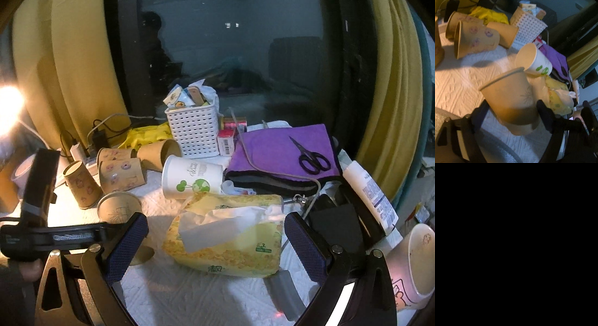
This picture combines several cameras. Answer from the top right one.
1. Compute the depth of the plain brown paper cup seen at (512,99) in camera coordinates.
7.8 centimeters
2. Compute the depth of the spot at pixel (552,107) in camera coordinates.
12.7 centimeters
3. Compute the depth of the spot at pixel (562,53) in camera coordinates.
71.1 centimeters
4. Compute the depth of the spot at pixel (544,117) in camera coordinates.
8.2 centimeters
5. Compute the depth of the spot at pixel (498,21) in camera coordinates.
16.2 centimeters
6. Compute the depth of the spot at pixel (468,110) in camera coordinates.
9.4 centimeters
